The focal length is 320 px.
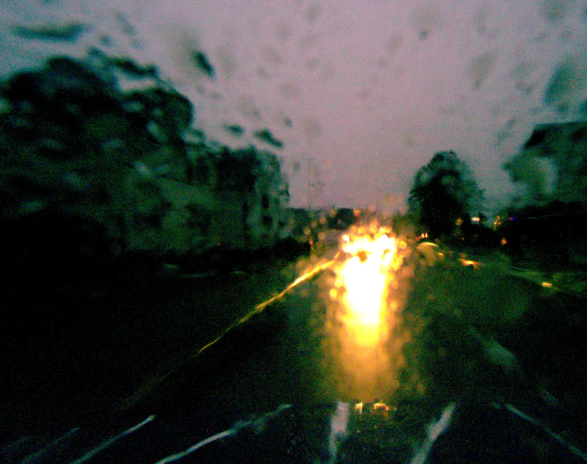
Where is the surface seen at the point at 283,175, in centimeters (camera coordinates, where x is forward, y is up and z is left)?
(3650, 618, 92)

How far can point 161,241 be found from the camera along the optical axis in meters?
16.4

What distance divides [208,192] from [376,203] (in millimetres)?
11739

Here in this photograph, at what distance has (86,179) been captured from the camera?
13.9 meters

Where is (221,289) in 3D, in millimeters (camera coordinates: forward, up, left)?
(10613, -1816, 2228)

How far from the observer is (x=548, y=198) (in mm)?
25251

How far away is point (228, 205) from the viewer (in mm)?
29062

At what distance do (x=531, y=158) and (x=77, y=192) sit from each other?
34.5m

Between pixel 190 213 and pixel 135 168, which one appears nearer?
pixel 135 168

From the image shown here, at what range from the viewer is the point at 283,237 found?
122ft

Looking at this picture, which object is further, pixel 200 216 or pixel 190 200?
pixel 200 216

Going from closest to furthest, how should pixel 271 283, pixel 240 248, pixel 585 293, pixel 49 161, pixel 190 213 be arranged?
pixel 585 293
pixel 271 283
pixel 49 161
pixel 190 213
pixel 240 248

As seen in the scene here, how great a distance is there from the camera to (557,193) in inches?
936

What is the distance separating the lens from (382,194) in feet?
77.3

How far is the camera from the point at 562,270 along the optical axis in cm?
1247

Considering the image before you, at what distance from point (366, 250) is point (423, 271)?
13.1 meters

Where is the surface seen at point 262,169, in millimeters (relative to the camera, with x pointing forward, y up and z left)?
(29585, 5556, 2638)

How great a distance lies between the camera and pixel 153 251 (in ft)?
51.9

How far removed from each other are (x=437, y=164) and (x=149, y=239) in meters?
48.6

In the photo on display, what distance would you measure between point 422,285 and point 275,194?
25894mm

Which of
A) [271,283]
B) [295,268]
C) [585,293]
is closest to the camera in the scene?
[585,293]

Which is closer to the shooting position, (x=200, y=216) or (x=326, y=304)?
(x=326, y=304)

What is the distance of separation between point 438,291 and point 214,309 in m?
6.20
